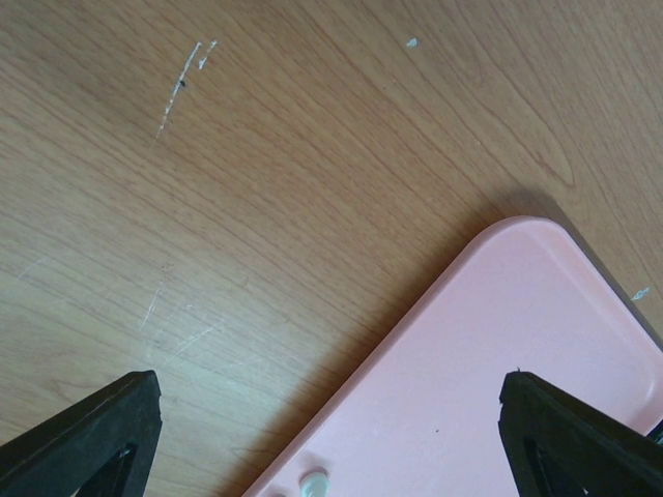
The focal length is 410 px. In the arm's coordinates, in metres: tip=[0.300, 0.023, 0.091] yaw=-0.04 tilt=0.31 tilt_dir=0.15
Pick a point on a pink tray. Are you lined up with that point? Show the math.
Pink tray: pixel (408, 429)
Where the gripper would land: (272, 267)
Error right in the picture ≈ 0.068 m
Error up in the picture ≈ -0.105 m
Picture right, in the arm's axes = (cos(yaw), sin(yaw)) = (cos(-0.04), sin(-0.04)) = (0.999, -0.040)
Picture up, in the arm's axes = (-sin(yaw), cos(yaw)) = (0.040, 0.999)
Move = error right × picture right + error up × picture up = 0.068 × (0.999, -0.040) + (-0.105) × (0.040, 0.999) = (0.064, -0.108) m
Goal = tip + move = (0.300, 0.023) + (0.064, -0.108) = (0.364, -0.085) m
Distance to move = √(0.064² + (-0.108)²) = 0.126 m
Lined up (within 0.02 m)? 0.126 ≥ 0.02, so no
